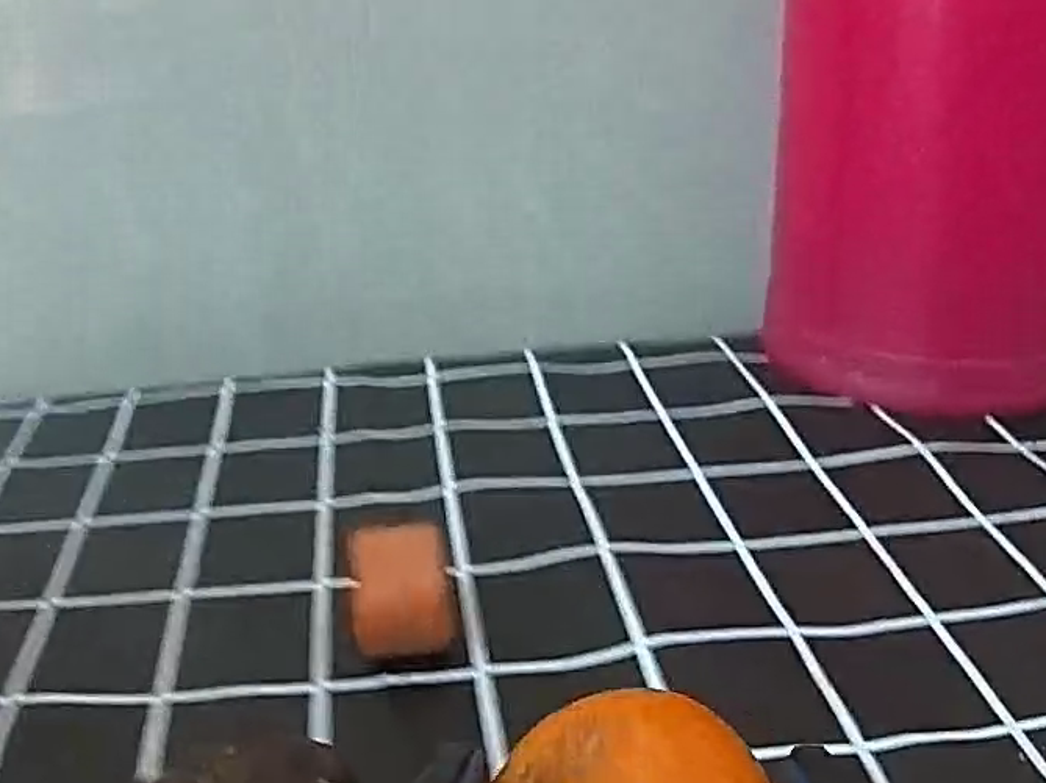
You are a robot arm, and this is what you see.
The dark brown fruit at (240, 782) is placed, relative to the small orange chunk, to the left in this shot.
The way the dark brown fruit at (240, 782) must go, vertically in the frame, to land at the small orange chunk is up.
